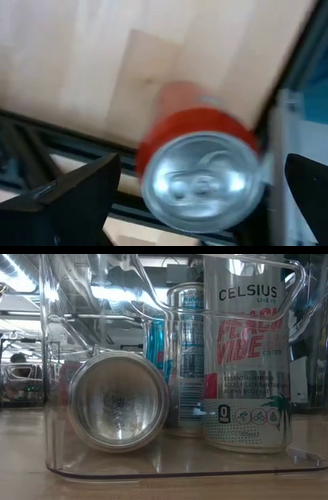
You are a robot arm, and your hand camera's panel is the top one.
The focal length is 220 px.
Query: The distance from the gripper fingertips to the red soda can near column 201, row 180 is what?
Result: 0.5 inches.
